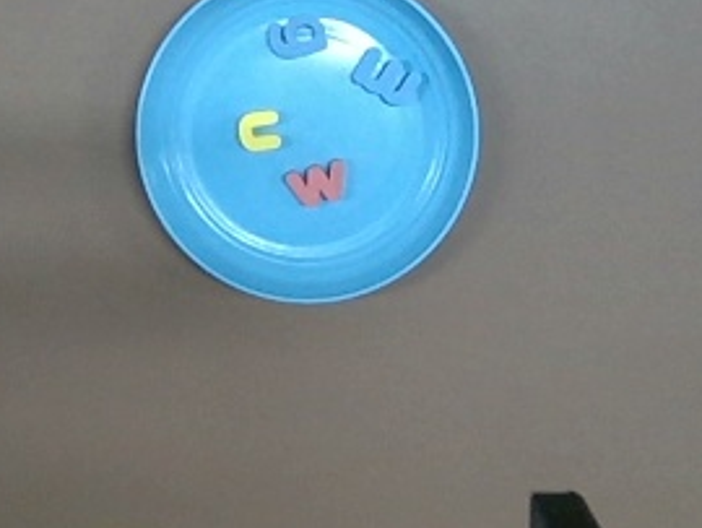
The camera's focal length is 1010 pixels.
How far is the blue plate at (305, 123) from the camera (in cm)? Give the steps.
Actual span ≈ 19.7 cm
Edge pixels: (187, 12), (428, 253)
Span in pixels = sqrt((428 - 187)^2 + (253 - 12)^2) = 341 px
Depth = focal length * actual span / span in pixels = 1010 * 19.7 / 341 = 58.3 cm
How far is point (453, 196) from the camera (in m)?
0.59
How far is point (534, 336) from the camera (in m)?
0.62
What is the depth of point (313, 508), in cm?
63.0
